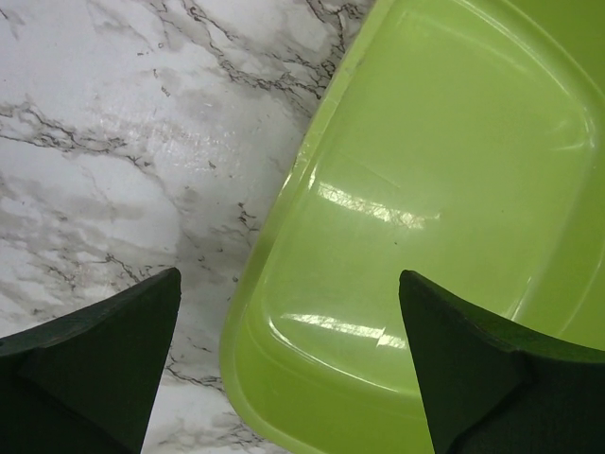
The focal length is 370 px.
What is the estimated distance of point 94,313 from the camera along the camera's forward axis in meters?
0.097

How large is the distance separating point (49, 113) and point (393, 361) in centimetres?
30.4

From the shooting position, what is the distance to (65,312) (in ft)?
0.779

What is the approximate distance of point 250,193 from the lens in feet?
0.852

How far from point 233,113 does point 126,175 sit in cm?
8.1

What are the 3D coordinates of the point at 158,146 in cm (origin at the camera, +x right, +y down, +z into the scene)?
(-9.6, -5.6, 24.0)

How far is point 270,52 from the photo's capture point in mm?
252

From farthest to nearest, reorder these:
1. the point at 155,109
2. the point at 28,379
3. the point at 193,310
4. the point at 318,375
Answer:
the point at 318,375 > the point at 193,310 > the point at 155,109 > the point at 28,379

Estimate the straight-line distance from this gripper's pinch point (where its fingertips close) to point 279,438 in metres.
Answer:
0.107

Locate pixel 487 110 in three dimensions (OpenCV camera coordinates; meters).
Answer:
(0.149, -0.100, 0.301)

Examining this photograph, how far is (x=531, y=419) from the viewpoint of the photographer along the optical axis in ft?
0.210

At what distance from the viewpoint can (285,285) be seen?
27.4 centimetres

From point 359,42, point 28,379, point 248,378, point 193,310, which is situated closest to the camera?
point 28,379

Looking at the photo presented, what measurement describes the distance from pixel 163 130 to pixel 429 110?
19.8 centimetres

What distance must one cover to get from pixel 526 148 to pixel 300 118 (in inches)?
7.91

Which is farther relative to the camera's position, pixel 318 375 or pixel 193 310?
pixel 318 375

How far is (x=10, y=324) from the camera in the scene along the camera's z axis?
23.1 cm

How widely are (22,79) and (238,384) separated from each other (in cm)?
21.6

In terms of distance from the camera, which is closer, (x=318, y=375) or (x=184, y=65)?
(x=184, y=65)

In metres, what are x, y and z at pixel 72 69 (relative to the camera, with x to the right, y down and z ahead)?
(-0.142, -0.098, 0.222)

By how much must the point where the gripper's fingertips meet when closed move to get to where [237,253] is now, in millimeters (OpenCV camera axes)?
(-41, -4, 113)

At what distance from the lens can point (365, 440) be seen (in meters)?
0.249

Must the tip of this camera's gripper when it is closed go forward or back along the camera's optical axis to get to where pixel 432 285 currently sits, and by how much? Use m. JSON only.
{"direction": "back", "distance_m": 0.025}

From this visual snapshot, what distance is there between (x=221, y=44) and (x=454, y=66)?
0.178 m

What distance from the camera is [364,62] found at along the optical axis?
26.9 centimetres

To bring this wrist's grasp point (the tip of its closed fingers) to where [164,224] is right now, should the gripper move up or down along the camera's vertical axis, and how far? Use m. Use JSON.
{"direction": "up", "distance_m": 0.023}

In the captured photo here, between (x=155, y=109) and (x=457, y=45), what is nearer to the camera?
(x=155, y=109)
